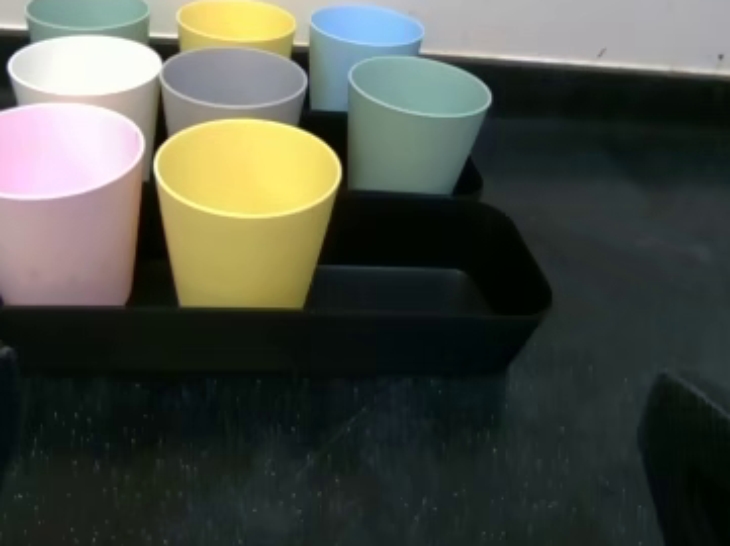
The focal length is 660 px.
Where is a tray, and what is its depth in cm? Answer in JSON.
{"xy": [429, 290], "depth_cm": 34.2}
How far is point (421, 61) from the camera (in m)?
0.372
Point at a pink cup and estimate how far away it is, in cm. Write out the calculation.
Position in the image: (49, 158)
Edges: (45, 104), (45, 304)
Size in the image = 304 − 104 = 200 px
True size ≈ 8.6 cm
Depth = focal length × true size ÷ size in the image = 660 × 8.6 ÷ 200 = 28.4 cm
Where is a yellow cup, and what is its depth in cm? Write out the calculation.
Position in the image: (245, 170)
Edges: (247, 120), (247, 306)
Size in the image = 306 − 120 = 186 px
True size ≈ 8.1 cm
Depth = focal length × true size ÷ size in the image = 660 × 8.1 ÷ 186 = 28.7 cm
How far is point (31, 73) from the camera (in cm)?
33.5
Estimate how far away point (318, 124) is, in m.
0.408
